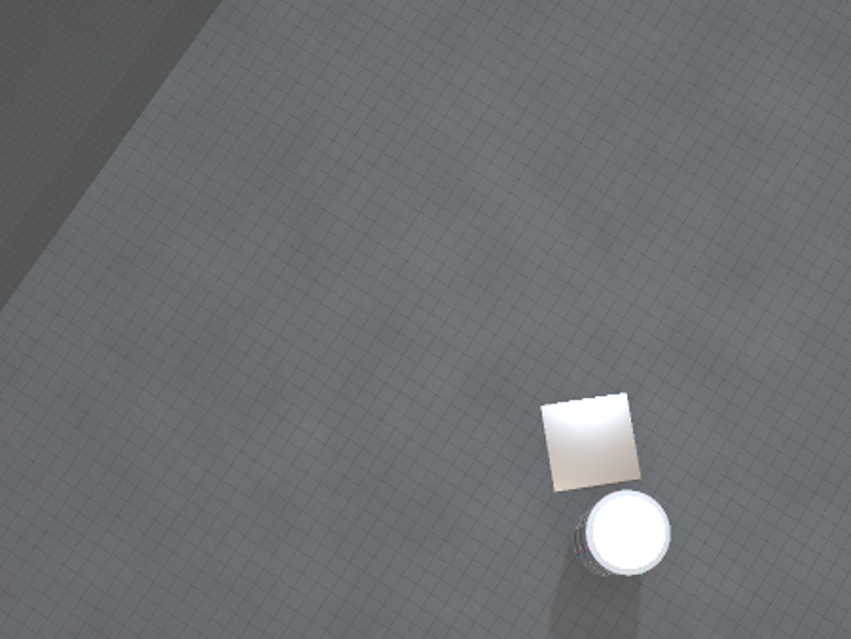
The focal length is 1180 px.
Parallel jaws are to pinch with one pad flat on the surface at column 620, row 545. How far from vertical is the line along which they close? Approx. 0 deg
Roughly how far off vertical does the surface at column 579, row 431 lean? Approx. 90 deg
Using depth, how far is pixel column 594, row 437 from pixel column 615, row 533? Approx. 15 cm
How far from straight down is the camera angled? Approx. 13 deg
